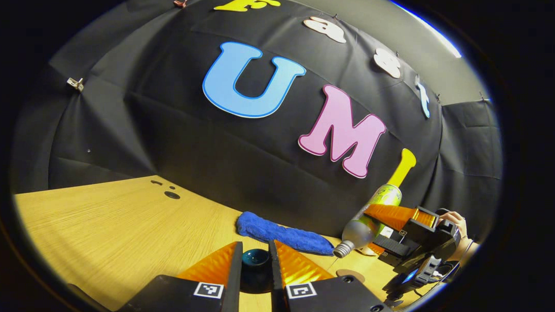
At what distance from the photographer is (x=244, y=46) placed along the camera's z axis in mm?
504

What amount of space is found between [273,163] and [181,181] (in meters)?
0.36

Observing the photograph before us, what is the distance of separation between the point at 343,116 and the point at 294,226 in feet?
1.80

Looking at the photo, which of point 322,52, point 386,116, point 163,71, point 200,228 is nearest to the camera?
point 200,228

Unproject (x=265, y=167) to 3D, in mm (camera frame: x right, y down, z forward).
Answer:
(-43, 47, 576)

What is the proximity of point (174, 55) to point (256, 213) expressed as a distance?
0.79 meters

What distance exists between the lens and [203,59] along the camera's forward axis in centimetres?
46.5

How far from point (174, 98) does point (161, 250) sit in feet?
1.73

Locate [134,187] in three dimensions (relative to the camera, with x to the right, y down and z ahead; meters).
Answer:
(-0.409, 0.095, 0.334)

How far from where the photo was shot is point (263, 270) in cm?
8.7

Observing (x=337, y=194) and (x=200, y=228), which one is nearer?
(x=200, y=228)

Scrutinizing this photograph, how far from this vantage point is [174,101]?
0.46 meters

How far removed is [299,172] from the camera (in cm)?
59.9

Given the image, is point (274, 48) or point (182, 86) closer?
point (182, 86)

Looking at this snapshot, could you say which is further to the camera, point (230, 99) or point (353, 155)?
point (353, 155)

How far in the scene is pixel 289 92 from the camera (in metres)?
0.57

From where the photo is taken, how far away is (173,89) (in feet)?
1.49

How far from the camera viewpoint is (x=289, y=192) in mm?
604

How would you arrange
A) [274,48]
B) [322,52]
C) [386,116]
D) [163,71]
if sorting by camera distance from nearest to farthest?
[163,71] → [274,48] → [322,52] → [386,116]

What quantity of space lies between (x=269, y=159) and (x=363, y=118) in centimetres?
46.0

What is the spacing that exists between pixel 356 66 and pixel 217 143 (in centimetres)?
78.8

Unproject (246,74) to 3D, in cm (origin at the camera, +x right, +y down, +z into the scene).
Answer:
(-10.0, -33.7, 52.4)

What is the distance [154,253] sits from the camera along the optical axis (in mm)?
154
